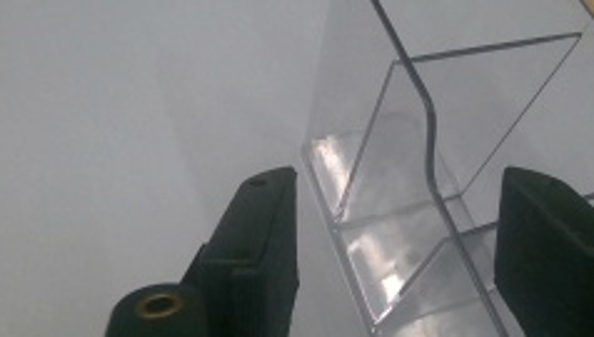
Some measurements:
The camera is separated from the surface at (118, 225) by 20.3 centimetres.
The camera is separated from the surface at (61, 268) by 19.3 centimetres.
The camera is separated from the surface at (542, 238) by 7.7 centimetres.
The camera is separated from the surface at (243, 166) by 22.3 centimetres.
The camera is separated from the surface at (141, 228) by 20.4 centimetres.
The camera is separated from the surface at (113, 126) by 22.5 centimetres.
